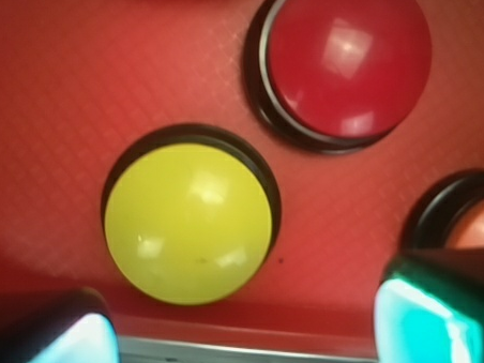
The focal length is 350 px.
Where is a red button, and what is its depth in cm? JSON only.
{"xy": [347, 49], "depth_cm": 13.7}
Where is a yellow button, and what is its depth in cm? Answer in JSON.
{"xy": [187, 215], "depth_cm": 14.1}
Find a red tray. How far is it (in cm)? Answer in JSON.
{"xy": [71, 49], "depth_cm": 16.0}
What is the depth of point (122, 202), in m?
0.142
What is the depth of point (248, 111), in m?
0.172
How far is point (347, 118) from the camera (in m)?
0.144
